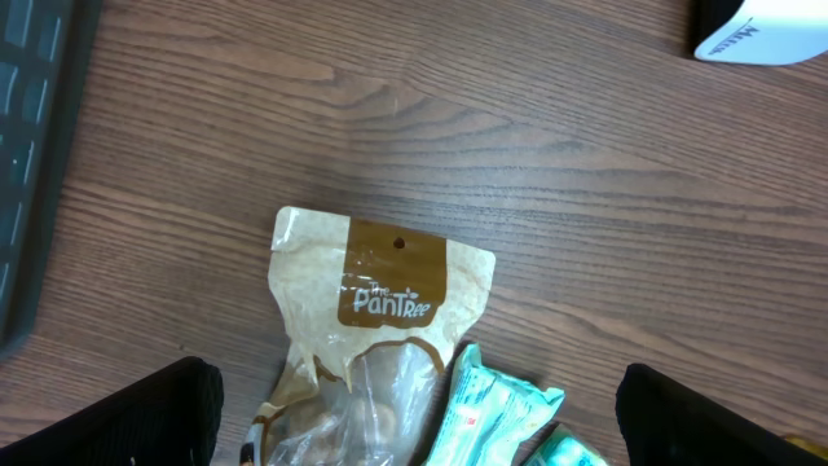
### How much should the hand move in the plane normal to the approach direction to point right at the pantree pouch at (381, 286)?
left by 2.0 cm and down by 6.8 cm

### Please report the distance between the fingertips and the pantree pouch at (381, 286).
16.0 cm

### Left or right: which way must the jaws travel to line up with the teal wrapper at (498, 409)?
right

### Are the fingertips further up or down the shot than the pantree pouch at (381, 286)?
down

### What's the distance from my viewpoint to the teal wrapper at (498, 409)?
27.8 cm

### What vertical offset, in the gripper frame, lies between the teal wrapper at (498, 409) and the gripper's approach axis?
down by 15.4 cm

